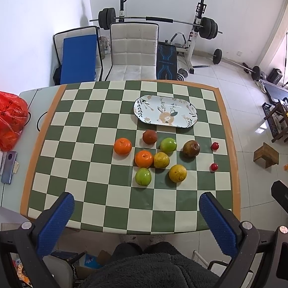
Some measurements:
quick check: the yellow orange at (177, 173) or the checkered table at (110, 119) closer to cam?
The yellow orange

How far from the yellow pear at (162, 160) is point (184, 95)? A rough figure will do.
397 millimeters

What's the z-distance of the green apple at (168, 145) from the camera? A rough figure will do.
542 millimeters

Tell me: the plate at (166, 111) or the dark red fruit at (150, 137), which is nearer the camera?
The dark red fruit

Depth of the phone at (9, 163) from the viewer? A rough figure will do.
499 millimeters

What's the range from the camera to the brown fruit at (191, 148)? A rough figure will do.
536 millimeters

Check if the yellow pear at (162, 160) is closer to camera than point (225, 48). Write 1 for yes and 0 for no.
1

